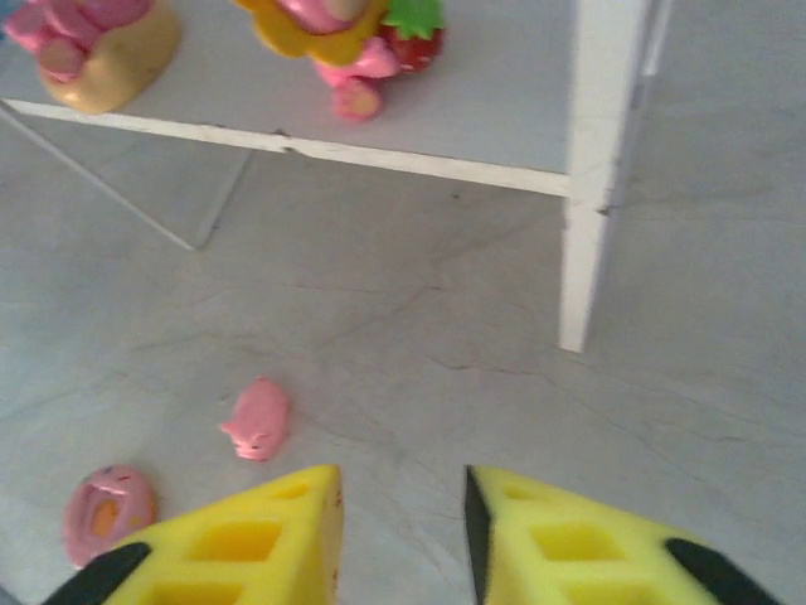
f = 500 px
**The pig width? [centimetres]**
3.7

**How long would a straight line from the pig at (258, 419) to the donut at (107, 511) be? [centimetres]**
11.6

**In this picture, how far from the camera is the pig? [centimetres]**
29.2

